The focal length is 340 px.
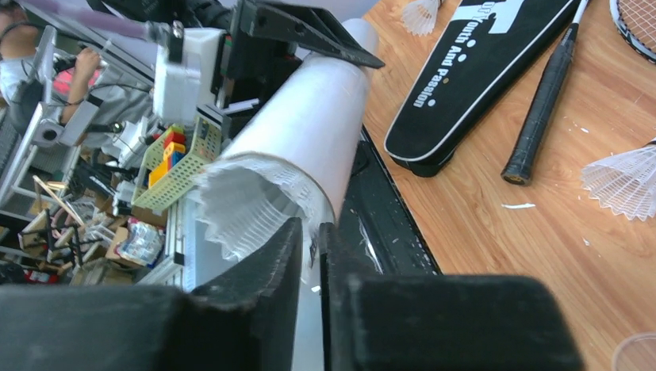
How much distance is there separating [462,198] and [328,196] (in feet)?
1.051

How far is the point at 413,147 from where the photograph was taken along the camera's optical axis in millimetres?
468

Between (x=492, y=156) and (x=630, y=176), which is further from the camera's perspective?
(x=492, y=156)

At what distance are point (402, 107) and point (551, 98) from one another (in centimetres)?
19.7

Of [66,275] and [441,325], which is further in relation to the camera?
[66,275]

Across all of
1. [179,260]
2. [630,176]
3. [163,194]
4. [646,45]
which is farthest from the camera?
[163,194]

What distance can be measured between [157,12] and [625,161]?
1.337 ft

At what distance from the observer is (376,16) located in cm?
70.8

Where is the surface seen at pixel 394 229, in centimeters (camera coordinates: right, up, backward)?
(9.1, -6.0, -46.5)

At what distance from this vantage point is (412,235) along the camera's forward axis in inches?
17.54

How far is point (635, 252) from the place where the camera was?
0.301m

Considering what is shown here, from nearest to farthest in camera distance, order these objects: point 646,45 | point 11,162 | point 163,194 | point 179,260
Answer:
point 646,45 < point 11,162 < point 179,260 < point 163,194

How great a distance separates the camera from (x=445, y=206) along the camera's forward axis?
0.433 metres

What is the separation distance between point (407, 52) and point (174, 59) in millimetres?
482

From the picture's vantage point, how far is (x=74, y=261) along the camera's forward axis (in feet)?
8.246

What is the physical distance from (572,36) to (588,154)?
0.485 ft

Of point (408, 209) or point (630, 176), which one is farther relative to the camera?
point (408, 209)

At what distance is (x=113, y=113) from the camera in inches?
52.67

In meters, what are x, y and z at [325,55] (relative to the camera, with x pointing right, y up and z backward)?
(-0.002, 0.108, -0.281)

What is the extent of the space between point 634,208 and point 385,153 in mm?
303

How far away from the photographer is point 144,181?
99.7 centimetres

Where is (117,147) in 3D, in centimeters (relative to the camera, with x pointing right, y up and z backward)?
(-85.3, 15.3, -135.6)

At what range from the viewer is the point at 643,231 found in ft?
0.996
